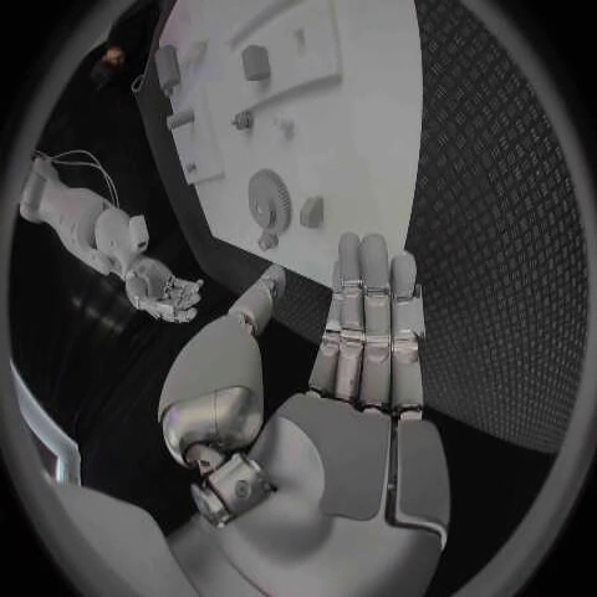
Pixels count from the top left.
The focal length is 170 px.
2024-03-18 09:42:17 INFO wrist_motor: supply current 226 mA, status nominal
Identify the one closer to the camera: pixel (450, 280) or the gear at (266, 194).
Pixel (450, 280).

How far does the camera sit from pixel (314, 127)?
About 10.4 centimetres.

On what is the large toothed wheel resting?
On a white surface.

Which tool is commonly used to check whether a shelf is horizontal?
A spirit level.

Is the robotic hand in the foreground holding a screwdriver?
No, the robotic hand in the foreground is empty.

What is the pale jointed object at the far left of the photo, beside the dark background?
It is another robotic arm with a hand at its end.

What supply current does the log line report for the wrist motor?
226 mA

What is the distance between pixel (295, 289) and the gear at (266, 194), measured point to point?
About 12.4 centimetres.

